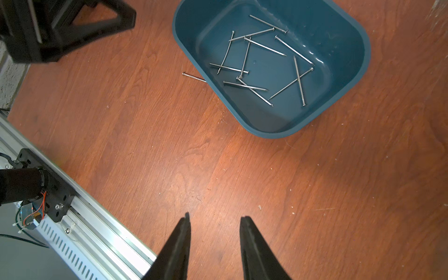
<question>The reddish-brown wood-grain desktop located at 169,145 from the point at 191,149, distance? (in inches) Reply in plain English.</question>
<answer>Taking depth into account, the reddish-brown wood-grain desktop located at 169,145 and the point at 191,149 are 1.8 inches apart.</answer>
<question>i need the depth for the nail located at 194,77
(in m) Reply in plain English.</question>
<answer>In camera coordinates, the nail located at 194,77 has a depth of 0.284 meters.</answer>
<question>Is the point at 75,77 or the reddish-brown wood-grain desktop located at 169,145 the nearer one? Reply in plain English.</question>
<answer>Of the point at 75,77 and the reddish-brown wood-grain desktop located at 169,145, the one in front from the camera's view is the reddish-brown wood-grain desktop located at 169,145.</answer>
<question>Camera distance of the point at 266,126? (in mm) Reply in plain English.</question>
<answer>The range from the camera to the point at 266,126 is 242 millimeters.</answer>
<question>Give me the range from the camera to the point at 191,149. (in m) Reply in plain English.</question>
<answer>The point at 191,149 lies at roughly 0.275 meters from the camera.</answer>
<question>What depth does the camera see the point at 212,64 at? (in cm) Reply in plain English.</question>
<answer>In this image, the depth of the point at 212,64 is roughly 27.6 centimeters.</answer>
